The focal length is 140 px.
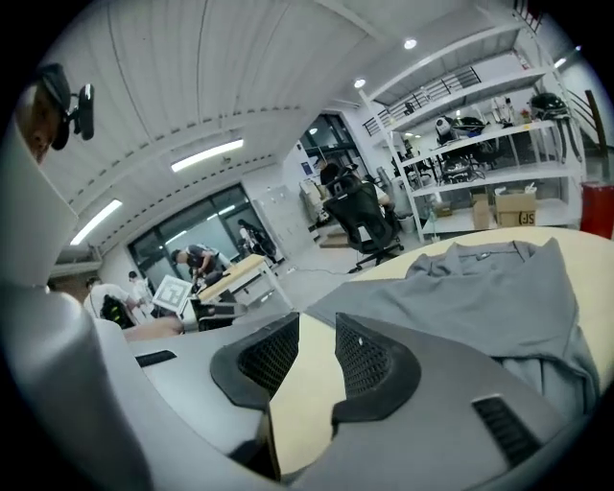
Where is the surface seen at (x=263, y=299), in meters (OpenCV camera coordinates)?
(-0.882, 0.936, 2.334)

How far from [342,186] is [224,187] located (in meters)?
3.57

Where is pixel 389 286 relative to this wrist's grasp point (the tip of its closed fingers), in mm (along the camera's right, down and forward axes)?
(176, 39, 192)

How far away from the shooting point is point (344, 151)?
5.78 m

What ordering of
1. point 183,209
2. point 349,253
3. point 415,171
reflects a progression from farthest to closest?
point 183,209
point 349,253
point 415,171

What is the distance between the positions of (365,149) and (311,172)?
12.627 feet

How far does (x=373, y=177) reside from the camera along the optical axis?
647.6cm

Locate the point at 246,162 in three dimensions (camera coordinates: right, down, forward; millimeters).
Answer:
(-1825, -2207, 3348)

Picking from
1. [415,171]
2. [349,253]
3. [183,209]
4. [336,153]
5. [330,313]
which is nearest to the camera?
[330,313]

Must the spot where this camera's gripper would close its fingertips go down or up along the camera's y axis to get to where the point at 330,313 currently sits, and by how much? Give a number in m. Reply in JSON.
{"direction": "down", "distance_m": 0.115}

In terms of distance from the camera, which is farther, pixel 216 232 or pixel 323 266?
pixel 216 232

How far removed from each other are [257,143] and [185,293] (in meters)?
3.66

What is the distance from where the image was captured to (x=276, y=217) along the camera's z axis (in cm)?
345.6

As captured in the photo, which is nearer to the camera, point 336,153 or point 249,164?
point 249,164

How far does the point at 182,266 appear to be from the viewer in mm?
2903

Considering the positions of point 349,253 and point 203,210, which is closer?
point 349,253

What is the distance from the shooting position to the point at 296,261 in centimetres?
329.9

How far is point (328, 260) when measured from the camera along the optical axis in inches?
102.08

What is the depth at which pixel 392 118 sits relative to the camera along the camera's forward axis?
119.0 centimetres

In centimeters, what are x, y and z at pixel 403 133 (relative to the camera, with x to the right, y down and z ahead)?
(122.0, -153.9, 152.0)

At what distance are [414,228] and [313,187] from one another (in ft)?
10.11

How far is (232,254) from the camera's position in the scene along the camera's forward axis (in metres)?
3.58

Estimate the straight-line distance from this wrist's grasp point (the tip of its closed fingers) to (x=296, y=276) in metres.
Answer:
2.56

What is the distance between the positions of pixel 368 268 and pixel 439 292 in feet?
5.26

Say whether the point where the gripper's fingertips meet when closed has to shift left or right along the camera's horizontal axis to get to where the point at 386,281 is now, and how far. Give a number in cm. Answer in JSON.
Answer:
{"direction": "right", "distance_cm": 18.8}

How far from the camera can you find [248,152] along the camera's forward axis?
298.5cm

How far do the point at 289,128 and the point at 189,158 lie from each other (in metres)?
2.20
